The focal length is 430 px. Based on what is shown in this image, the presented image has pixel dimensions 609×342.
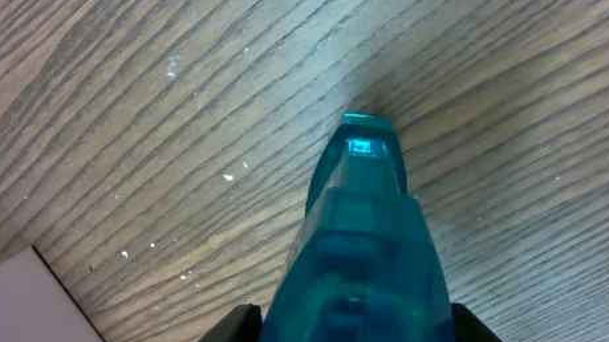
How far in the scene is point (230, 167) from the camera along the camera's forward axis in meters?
0.213

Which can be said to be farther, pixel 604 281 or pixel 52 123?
pixel 52 123

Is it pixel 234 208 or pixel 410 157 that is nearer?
pixel 410 157

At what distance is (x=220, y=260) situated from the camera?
0.228 metres

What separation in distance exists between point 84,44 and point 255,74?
83 millimetres

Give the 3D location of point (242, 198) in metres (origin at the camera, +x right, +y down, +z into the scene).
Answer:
(-0.030, 0.013, 0.216)

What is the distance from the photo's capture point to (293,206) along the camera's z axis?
21.1cm

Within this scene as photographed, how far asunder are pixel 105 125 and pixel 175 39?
0.188 ft

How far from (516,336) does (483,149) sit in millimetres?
99

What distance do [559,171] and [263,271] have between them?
150 mm

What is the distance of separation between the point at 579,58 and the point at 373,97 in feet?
0.284

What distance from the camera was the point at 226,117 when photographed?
0.206m

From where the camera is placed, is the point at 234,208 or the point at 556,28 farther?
the point at 234,208

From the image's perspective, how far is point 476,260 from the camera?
200mm

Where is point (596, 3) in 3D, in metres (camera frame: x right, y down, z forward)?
(0.117, -0.067, 0.160)

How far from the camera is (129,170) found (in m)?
0.224

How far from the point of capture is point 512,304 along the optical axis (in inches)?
7.95

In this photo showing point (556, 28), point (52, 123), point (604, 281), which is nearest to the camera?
point (556, 28)

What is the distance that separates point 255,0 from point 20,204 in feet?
0.552

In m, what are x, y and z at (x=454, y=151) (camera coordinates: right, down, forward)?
(0.067, -0.009, 0.188)

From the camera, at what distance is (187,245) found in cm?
23.0

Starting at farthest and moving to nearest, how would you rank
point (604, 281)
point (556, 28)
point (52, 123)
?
point (52, 123) > point (604, 281) > point (556, 28)

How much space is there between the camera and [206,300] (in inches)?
9.33
